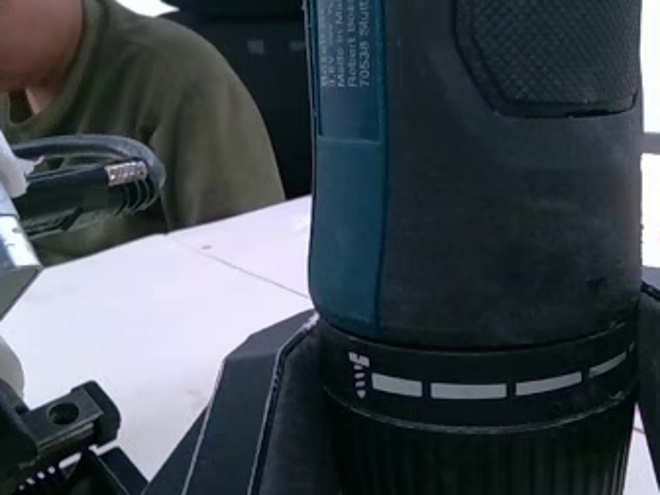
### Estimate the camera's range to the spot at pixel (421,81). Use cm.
I'd say 7.2 cm.

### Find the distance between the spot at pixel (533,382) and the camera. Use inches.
I'd say 3.0 in.

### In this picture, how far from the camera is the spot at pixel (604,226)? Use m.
The spot at pixel (604,226) sits about 0.076 m away.

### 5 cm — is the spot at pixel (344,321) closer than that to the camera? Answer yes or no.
no

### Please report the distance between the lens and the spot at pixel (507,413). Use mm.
77 mm.

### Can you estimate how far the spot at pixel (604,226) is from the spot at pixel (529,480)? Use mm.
Roughly 28 mm in a straight line.

